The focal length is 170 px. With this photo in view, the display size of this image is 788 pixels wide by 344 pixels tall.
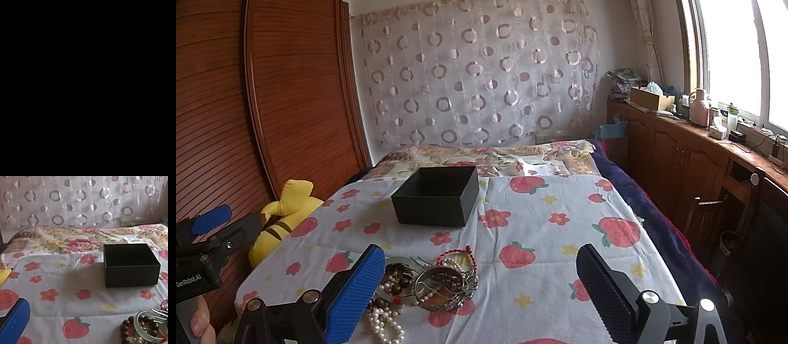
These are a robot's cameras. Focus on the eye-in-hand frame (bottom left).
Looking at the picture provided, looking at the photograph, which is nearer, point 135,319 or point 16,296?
point 135,319

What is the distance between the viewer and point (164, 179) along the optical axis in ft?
6.557

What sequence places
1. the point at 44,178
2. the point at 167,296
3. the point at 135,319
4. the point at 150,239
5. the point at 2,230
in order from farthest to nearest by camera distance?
1. the point at 2,230
2. the point at 44,178
3. the point at 150,239
4. the point at 167,296
5. the point at 135,319

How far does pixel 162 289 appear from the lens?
373 millimetres

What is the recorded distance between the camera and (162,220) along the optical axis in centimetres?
208.7

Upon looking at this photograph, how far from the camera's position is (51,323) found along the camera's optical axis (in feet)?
1.022

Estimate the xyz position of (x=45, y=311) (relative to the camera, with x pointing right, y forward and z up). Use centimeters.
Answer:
(-8.1, 33.9, -10.7)

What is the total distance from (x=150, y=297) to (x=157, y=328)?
102mm

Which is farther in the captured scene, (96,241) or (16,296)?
(96,241)

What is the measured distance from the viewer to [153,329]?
264 mm

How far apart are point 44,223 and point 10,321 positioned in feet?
7.432

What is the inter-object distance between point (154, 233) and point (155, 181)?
3.571 feet

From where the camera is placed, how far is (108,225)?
2.299 m

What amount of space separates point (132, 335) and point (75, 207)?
2.067m

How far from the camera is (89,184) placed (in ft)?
6.663

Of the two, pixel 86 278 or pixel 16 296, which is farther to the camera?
pixel 86 278

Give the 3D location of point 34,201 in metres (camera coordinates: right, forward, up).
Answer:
(-0.661, 2.089, 0.753)

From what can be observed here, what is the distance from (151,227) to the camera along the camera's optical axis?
147.4 centimetres

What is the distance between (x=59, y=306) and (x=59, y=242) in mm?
1010

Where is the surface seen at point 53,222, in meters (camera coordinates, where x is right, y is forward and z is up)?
(-0.409, 2.244, 0.492)

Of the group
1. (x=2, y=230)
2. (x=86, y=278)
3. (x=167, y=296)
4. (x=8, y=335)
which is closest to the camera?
(x=8, y=335)

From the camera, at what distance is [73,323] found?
1.016 feet

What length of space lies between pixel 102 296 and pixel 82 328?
0.318 feet
